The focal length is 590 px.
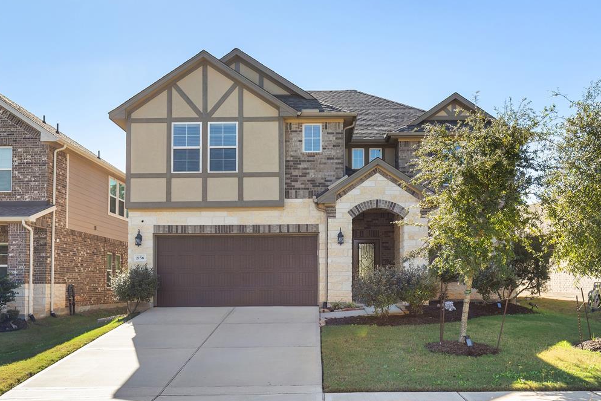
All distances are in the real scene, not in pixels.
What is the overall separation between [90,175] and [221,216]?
658 centimetres

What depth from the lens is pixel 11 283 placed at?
51.7ft

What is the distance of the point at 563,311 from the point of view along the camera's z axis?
1671 centimetres

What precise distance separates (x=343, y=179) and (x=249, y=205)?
283 cm

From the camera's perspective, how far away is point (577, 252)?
11.6 meters

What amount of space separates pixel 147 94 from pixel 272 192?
4631 millimetres

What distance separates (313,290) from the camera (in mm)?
17171

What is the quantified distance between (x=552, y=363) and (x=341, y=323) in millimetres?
5088

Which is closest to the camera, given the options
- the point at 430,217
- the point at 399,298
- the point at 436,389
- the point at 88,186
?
the point at 436,389

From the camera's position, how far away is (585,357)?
35.1 feet

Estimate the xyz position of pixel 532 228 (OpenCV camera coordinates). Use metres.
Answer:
(4.46, 0.53, 11.32)

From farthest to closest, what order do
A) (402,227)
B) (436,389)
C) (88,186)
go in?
(88,186)
(402,227)
(436,389)

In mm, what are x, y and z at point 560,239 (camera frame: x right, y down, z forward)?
(5219, 790, 11851)

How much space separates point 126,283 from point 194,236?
2438mm

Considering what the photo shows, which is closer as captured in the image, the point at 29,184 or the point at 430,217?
the point at 430,217

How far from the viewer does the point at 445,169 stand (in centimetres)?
1119

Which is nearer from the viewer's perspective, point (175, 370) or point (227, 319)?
point (175, 370)

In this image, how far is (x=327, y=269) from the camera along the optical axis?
1661 centimetres

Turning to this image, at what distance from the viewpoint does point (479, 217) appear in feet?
36.1

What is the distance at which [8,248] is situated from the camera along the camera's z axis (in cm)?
1726

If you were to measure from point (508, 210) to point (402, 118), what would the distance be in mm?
10083

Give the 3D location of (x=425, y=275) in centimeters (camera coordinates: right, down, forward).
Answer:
(302, 181, 1426)
